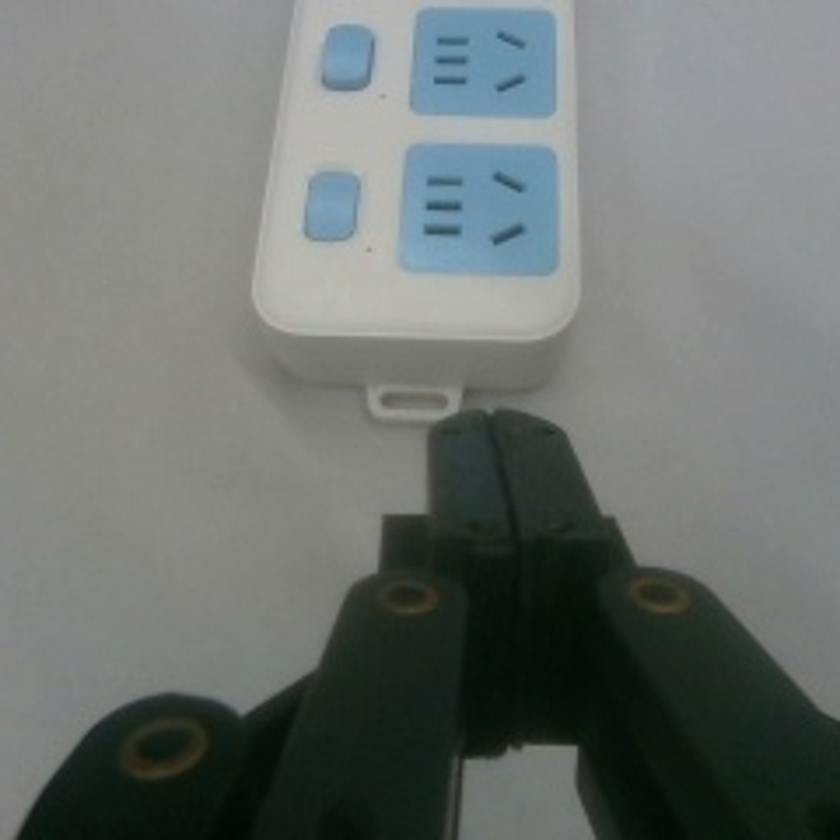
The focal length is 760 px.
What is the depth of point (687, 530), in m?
0.171
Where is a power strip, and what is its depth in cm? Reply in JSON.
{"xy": [414, 267], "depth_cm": 16.3}
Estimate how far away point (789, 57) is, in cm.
21.7
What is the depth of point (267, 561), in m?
0.171
